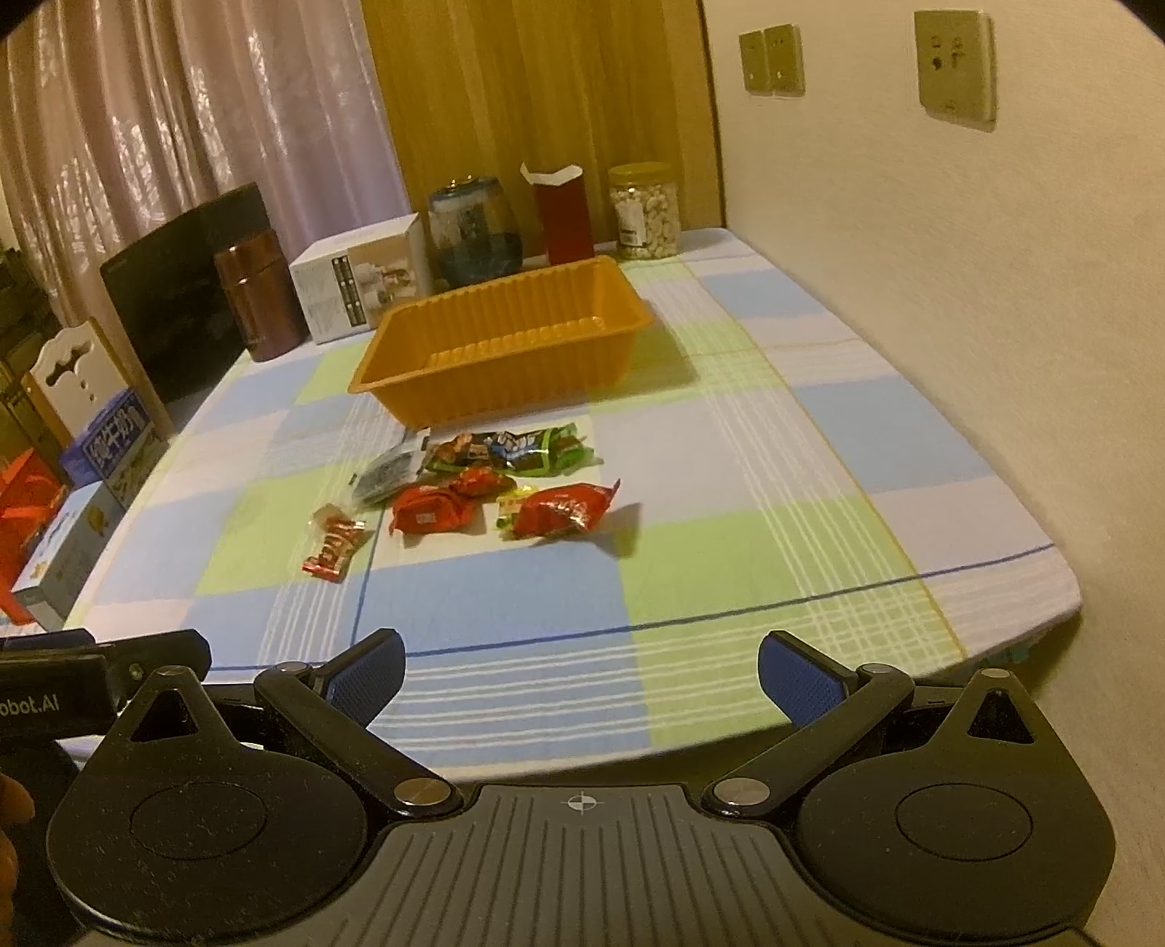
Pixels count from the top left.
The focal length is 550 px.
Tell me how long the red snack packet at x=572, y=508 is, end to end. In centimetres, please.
Around 6.1 centimeters, longest side.
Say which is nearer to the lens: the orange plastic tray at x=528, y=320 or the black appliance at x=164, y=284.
The orange plastic tray is closest.
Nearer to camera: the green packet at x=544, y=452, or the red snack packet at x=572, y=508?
The red snack packet, it seems.
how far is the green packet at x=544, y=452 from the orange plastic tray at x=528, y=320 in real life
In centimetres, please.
Roughly 27.1 centimeters.
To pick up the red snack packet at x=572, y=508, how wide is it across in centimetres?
About 2.9 centimeters, judging by the image.
